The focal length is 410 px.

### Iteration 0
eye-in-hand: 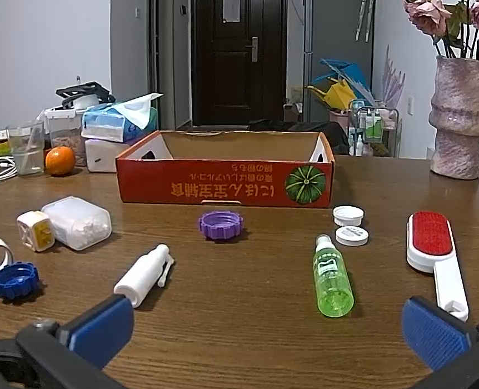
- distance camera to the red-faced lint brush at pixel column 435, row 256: 40 centimetres

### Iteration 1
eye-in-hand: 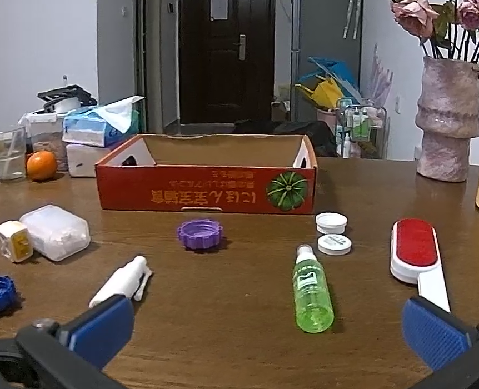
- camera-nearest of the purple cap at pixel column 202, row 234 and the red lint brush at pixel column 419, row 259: the red lint brush
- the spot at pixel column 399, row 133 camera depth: 199 centimetres
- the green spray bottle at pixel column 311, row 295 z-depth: 35 centimetres

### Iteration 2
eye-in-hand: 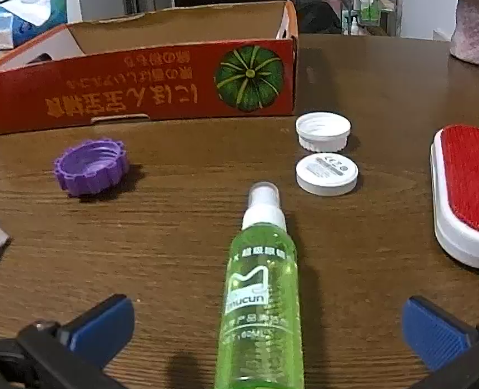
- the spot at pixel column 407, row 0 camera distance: 167 centimetres
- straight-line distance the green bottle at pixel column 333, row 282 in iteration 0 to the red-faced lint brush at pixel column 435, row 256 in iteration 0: 13 centimetres

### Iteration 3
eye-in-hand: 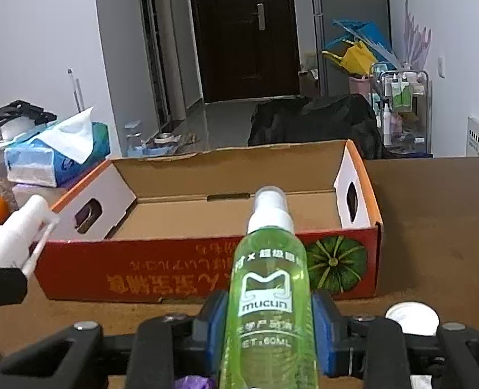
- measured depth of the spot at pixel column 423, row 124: 190 centimetres
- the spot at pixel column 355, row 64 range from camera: 249 centimetres
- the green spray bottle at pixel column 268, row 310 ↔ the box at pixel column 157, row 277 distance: 24 centimetres
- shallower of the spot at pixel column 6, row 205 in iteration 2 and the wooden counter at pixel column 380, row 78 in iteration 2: the spot at pixel column 6, row 205 in iteration 2

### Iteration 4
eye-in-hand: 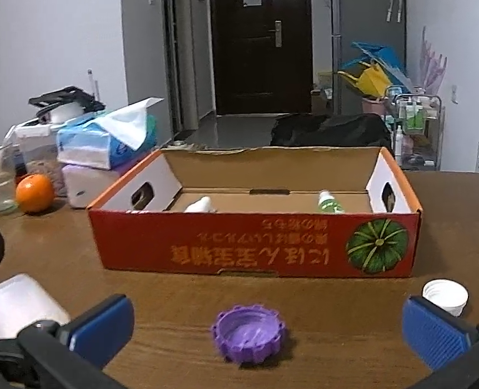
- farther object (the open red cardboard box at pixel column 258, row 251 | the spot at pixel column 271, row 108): the spot at pixel column 271, row 108
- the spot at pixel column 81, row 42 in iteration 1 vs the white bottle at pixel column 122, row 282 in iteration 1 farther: the spot at pixel column 81, row 42 in iteration 1

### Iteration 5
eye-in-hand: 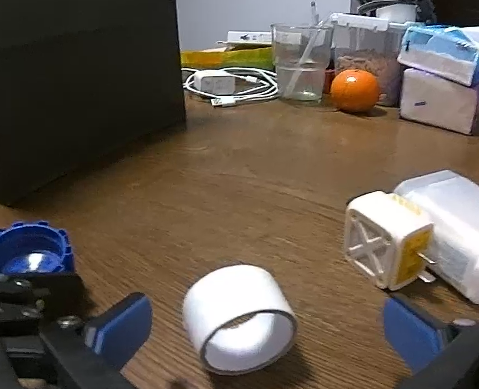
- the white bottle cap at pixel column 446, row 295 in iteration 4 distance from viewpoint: 32 centimetres
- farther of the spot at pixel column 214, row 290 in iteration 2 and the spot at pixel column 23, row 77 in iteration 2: the spot at pixel column 23, row 77 in iteration 2
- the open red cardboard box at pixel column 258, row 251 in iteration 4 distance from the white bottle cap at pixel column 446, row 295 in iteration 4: 18 centimetres
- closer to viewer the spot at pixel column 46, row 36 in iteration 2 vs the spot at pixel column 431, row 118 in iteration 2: the spot at pixel column 431, row 118 in iteration 2
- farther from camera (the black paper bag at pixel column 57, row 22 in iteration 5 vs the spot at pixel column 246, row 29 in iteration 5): the spot at pixel column 246, row 29 in iteration 5
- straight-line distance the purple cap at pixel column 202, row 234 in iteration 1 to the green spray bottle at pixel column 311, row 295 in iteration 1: 19 centimetres
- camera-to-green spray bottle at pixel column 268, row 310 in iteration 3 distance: 13 centimetres
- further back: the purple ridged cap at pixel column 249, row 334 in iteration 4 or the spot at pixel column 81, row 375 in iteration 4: the purple ridged cap at pixel column 249, row 334 in iteration 4
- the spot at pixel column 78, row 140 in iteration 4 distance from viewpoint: 56 centimetres
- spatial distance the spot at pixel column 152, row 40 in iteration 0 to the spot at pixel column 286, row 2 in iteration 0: 177 centimetres
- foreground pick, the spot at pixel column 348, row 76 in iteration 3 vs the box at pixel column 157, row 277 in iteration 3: the box at pixel column 157, row 277 in iteration 3
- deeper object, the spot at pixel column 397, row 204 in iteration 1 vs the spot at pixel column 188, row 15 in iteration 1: the spot at pixel column 188, row 15 in iteration 1
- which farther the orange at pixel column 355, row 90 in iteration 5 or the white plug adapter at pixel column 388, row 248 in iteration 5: the orange
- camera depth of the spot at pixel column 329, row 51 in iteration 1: 312 centimetres
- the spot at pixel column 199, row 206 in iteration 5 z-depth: 30 centimetres
